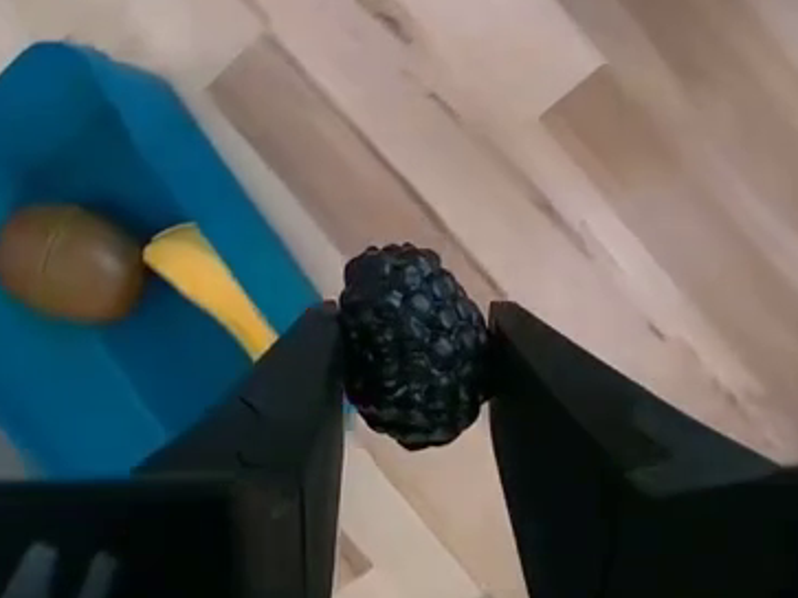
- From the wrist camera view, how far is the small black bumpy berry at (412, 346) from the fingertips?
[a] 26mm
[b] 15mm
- [b]
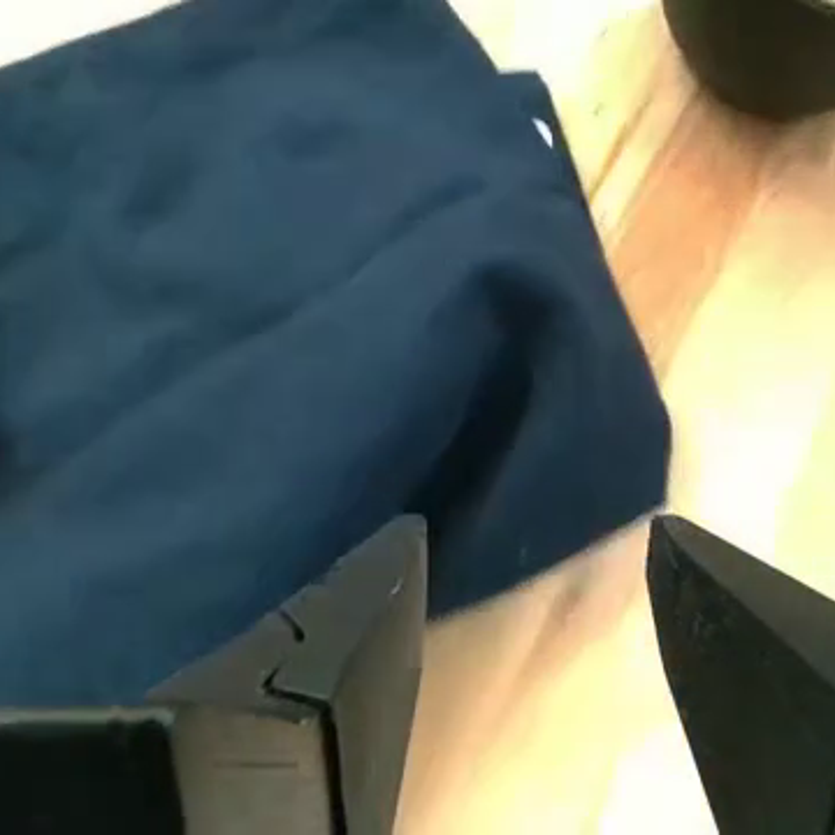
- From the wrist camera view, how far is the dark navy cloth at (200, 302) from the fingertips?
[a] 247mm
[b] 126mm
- [b]
